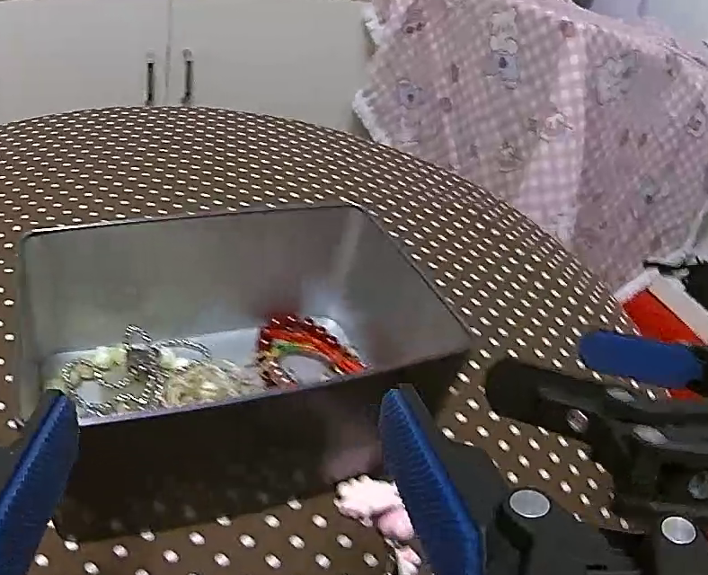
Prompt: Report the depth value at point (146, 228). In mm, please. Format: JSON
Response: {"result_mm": 198}

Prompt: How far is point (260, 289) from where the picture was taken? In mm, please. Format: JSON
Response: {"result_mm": 244}

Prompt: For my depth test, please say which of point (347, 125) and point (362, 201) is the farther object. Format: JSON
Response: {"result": "point (347, 125)"}

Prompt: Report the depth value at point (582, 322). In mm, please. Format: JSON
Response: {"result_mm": 320}

